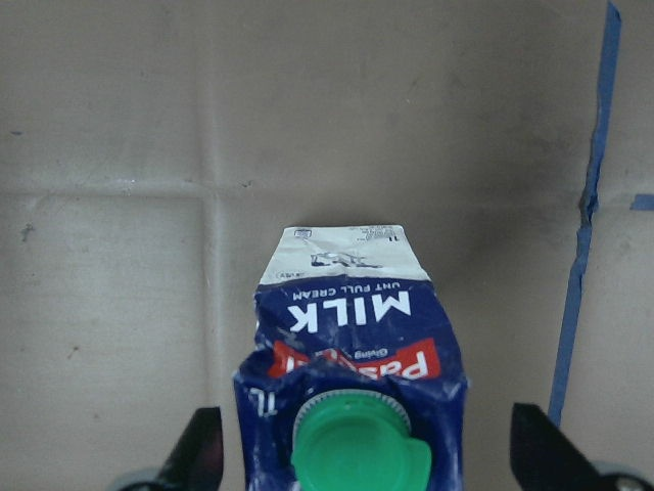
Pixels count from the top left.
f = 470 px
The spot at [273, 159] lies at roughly 11.4in from the camera.
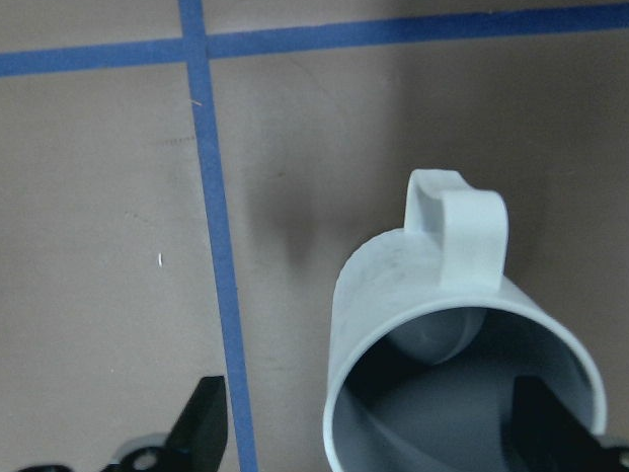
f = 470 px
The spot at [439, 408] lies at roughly 7.9in from the camera.
